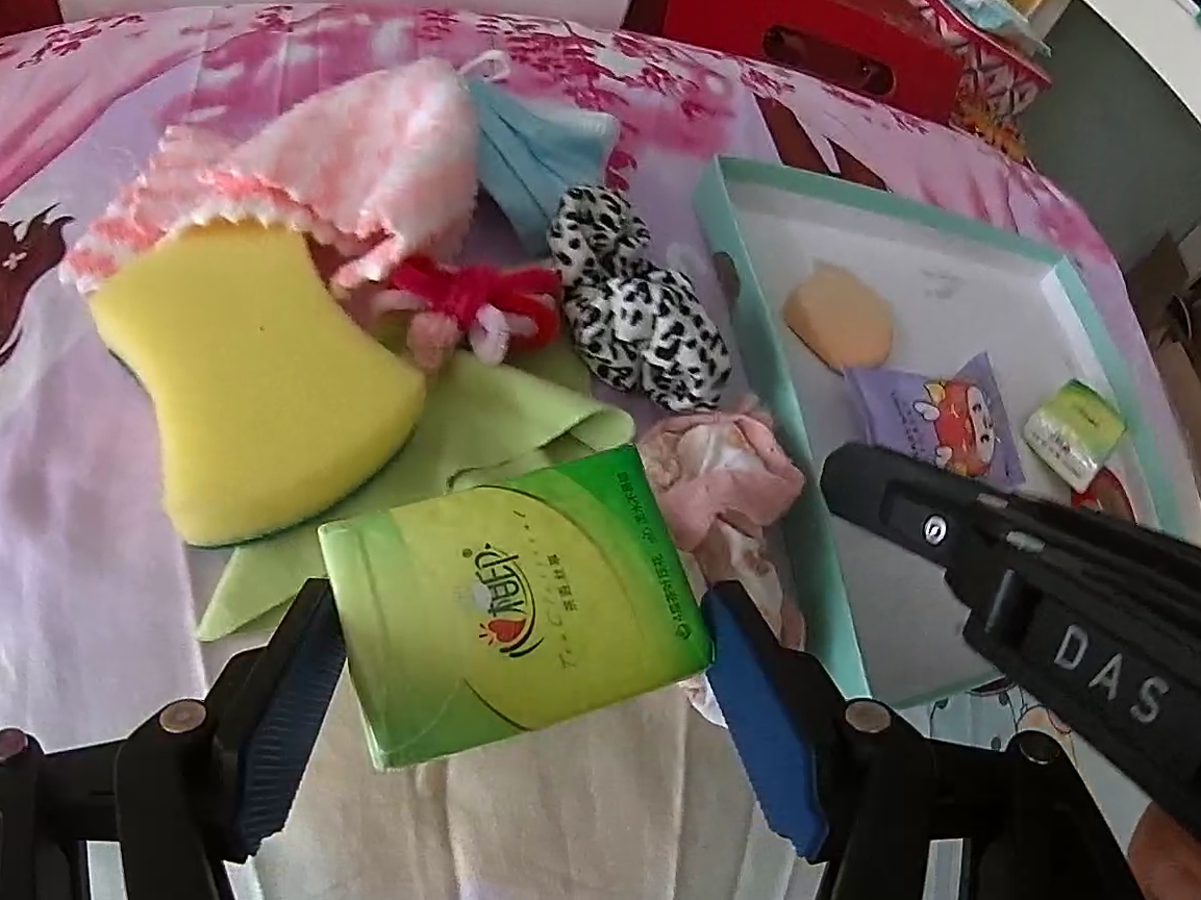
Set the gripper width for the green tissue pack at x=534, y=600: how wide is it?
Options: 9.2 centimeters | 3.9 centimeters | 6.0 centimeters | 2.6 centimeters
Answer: 6.0 centimeters
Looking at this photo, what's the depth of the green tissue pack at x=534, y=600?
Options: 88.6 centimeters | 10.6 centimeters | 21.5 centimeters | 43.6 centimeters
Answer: 10.6 centimeters
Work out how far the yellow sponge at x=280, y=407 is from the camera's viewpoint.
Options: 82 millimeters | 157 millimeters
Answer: 157 millimeters
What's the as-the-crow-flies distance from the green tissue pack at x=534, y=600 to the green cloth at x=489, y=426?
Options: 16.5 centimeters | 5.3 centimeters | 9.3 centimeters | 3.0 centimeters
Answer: 9.3 centimeters
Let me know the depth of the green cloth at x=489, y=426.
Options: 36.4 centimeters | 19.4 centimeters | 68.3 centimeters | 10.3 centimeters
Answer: 19.4 centimeters
